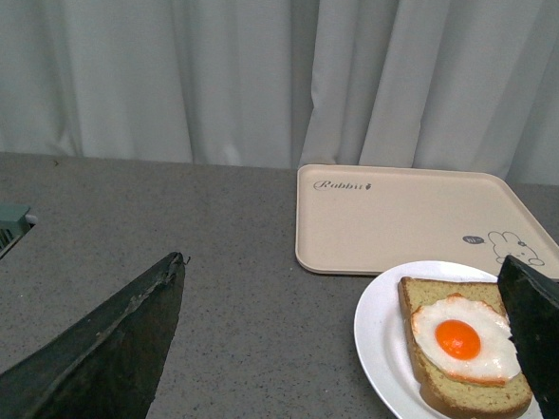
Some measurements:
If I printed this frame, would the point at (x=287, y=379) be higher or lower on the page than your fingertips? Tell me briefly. The point at (x=287, y=379) is lower in the frame.
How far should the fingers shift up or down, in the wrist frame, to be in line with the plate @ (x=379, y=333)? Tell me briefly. Estimate: 24.6 centimetres down.
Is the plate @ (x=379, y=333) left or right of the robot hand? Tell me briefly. Right for the plate @ (x=379, y=333).
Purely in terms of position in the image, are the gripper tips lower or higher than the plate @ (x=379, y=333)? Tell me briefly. The gripper tips are higher in the image.
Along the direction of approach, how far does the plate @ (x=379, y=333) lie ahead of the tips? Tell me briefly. 18.7 centimetres more.
